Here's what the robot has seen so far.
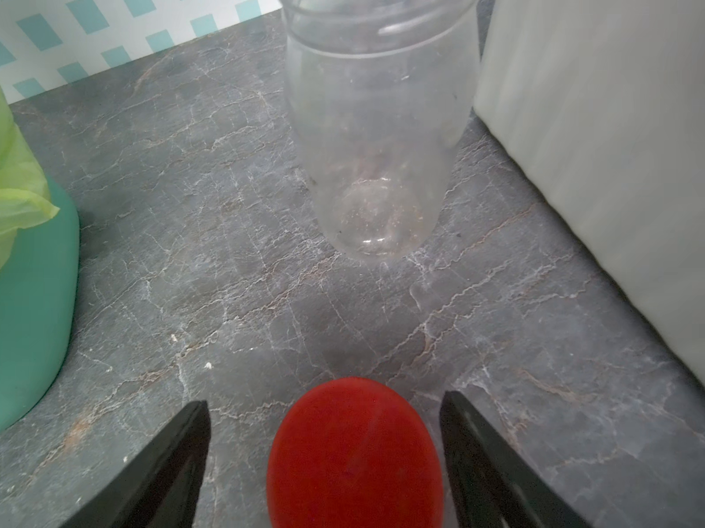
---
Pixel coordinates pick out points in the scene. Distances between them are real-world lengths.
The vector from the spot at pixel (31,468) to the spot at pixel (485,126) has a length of 33.9 centimetres.
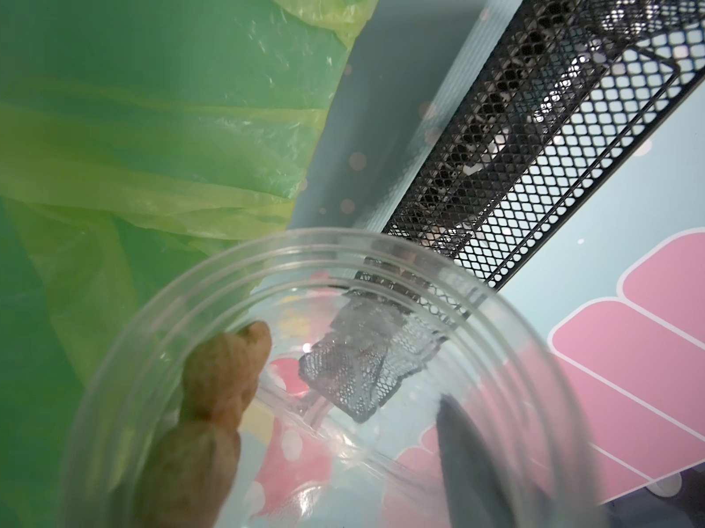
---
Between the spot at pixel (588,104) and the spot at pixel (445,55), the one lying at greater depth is the spot at pixel (445,55).
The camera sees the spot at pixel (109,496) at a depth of 6.8 centimetres.
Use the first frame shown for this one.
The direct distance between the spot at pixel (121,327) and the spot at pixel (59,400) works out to 4.8 centimetres.
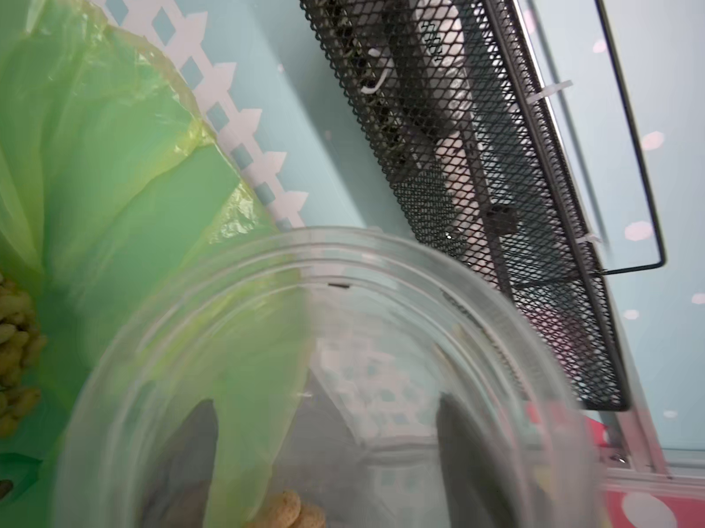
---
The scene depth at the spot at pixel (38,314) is 20.5 centimetres.
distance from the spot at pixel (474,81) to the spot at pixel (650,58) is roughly 23.3 centimetres
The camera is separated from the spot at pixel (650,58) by 28.3 centimetres.
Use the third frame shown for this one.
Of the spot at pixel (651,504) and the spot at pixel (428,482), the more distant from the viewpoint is the spot at pixel (651,504).
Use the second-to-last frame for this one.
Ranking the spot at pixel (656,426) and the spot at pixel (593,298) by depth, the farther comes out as the spot at pixel (656,426).
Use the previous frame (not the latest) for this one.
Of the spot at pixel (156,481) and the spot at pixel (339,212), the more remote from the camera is the spot at pixel (339,212).
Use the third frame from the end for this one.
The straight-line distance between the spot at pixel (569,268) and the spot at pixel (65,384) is 29.4 centimetres.
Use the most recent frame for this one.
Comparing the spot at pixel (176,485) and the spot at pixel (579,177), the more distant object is the spot at pixel (579,177).
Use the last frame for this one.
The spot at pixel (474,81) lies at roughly 16.8 centimetres from the camera.
